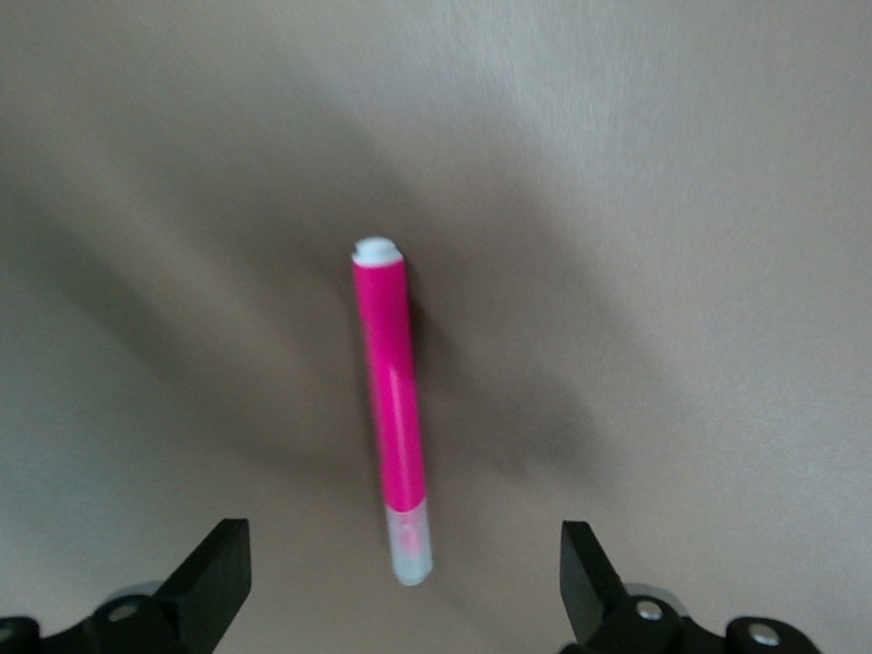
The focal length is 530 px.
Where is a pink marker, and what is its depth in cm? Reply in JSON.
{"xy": [379, 266], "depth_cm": 16.5}
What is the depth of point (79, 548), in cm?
22.6
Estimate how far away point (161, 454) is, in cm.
20.6
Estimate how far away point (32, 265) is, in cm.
18.1
